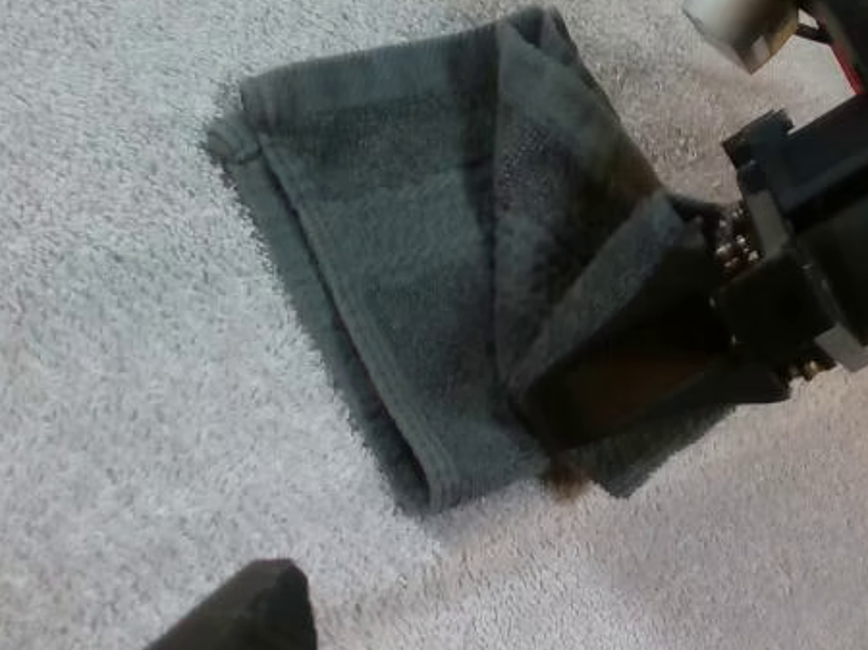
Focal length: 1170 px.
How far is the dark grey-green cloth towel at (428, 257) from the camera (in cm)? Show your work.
Physical size ~ 11.8 cm
Opposite edges: (305, 324), (635, 147)
Size in pixels = sqrt((635 - 305)**2 + (324 - 147)**2) = 374 px
Distance = focal length * physical size / size in pixels = 1170 * 11.8 / 374 = 36.9 cm
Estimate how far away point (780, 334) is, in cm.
26.5
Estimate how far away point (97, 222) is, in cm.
29.6
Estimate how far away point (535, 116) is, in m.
0.372
